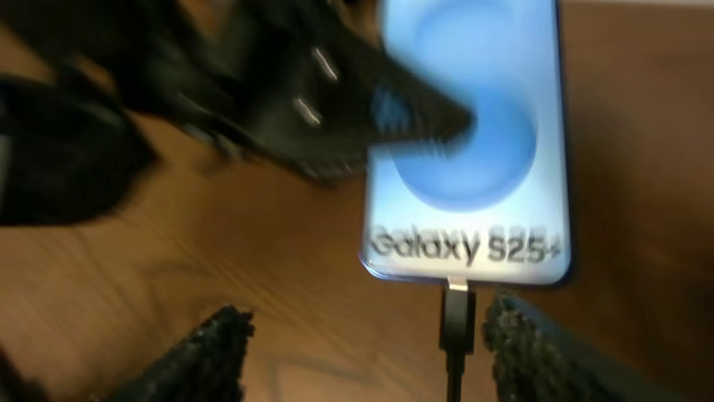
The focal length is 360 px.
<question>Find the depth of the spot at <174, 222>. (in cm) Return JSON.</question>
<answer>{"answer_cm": 46.4}</answer>
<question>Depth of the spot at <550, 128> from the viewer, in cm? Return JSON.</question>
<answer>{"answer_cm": 12.8}</answer>
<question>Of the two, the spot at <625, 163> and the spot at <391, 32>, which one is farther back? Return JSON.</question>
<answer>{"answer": "spot at <625, 163>"}</answer>
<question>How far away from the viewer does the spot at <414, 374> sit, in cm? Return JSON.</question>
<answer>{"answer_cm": 29.7}</answer>
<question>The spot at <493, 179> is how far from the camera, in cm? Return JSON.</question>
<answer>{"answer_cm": 13.0}</answer>
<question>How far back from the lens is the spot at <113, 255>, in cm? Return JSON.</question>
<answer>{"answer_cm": 47.0}</answer>
